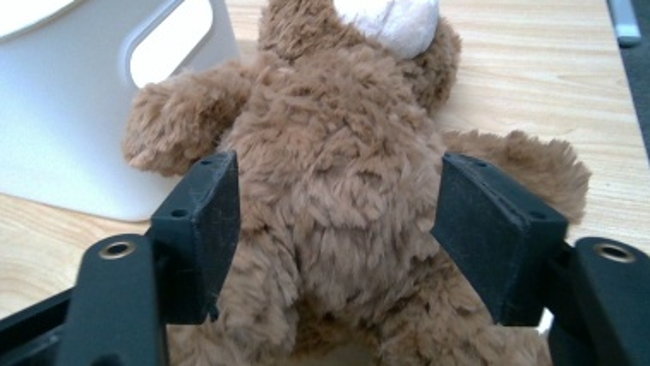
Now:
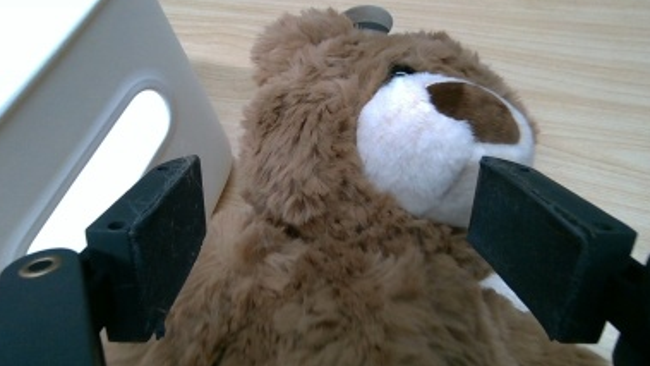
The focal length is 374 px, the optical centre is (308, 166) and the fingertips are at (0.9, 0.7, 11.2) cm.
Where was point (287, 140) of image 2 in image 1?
[291, 8]
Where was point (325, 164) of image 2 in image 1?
[313, 15]
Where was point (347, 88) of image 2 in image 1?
out of view
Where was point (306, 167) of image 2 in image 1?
[302, 20]
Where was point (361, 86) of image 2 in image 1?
out of view
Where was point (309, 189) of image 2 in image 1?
[304, 30]
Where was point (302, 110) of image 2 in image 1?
out of view
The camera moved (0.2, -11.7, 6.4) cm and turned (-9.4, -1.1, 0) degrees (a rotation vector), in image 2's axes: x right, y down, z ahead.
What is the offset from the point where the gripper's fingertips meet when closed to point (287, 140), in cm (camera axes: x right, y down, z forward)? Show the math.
In image 1: (291, 8)
Lens distortion: small
Without the rotation = (291, 8) rotated by (9.4, 1.1, 0) degrees = (297, -70)
Disparity in y = -70 - 140 = -210 px
Pixels from centre = -70 - 166 = -236 px
Depth = (focal length * move down - pixels from centre * move ahead) / disparity = (374 * (-11.7) - (-236) * 6.4) / (-210) = (-4375.8 - (-1510.4)) / (-210) = -2865.4 / (-210) = 13.6 cm
Right of the camera = (x - centre x) * depth / focal length = (287 - 308) * 13.6 / 374 = -0.8 cm
Down from the camera = (y - centre y) * depth / focal length = (140 - 166) * 13.6 / 374 = -0.9 cm
From the fingertips = (right, down, depth) - fingertips = (-0.8, -0.9, 13.6) - (0.9, 0.7, 11.2) = (-1.7, -1.6, 2.4) cm
If I closed now, would that point be between the fingertips? no
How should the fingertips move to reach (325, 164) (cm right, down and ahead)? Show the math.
In image 1: (313, 15)
Lens distortion: small
Without the rotation = (313, 15) rotated by (9.4, 1.1, 0) degrees = (321, -62)
Disparity in y = -62 - 164 = -226 px
Pixels from centre = -62 - 166 = -228 px
Depth = (focal length * move down - pixels from centre * move ahead) / disparity = (374 * (-11.7) - (-228) * 6.4) / (-226) = (-4375.8 - (-1459.2)) / (-226) = -2916.6 / (-226) = 12.9 cm
Right of the camera = (x - centre x) * depth / focal length = (325 - 308) * 12.9 / 374 = 0.6 cm
Down from the camera = (y - centre y) * depth / focal length = (164 - 166) * 12.9 / 374 = -0.1 cm
From the fingertips = (right, down, depth) - fingertips = (0.6, -0.1, 12.9) - (0.9, 0.7, 11.2) = (-0.3, -0.8, 1.7) cm
If I closed now, would that point be between the fingertips? no
